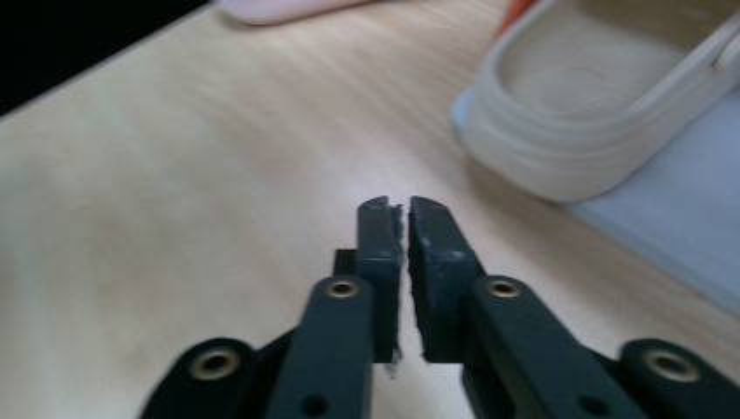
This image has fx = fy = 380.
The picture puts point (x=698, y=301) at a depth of 167 mm.
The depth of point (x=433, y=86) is 259 mm.
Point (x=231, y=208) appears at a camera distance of 231 mm.
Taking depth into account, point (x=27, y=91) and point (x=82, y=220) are 183 mm apart.
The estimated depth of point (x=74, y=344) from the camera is 199 mm.
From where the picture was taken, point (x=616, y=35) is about 199 mm away.
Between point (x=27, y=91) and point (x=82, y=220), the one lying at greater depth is point (x=27, y=91).
